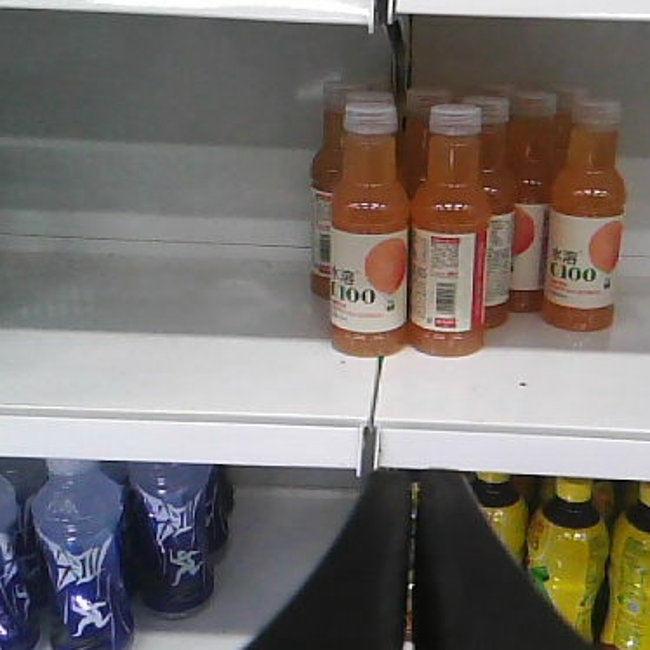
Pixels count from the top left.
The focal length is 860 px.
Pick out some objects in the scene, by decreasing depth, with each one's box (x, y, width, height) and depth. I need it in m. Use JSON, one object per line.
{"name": "orange juice bottle", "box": [311, 82, 50, 215], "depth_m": 0.772}
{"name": "orange juice bottle", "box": [554, 87, 33, 85], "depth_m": 0.766}
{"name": "orange juice bottle", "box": [507, 90, 49, 223], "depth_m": 0.748}
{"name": "orange juice bottle", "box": [542, 99, 84, 233], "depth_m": 0.721}
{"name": "yellow bottle", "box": [527, 476, 83, 164], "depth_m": 0.707}
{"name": "orange juice bottle", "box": [462, 96, 54, 232], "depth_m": 0.695}
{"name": "orange juice bottle", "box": [400, 87, 50, 111], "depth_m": 0.684}
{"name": "orange juice bottle", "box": [408, 104, 82, 252], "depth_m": 0.659}
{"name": "orange juice bottle", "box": [330, 101, 78, 255], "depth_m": 0.653}

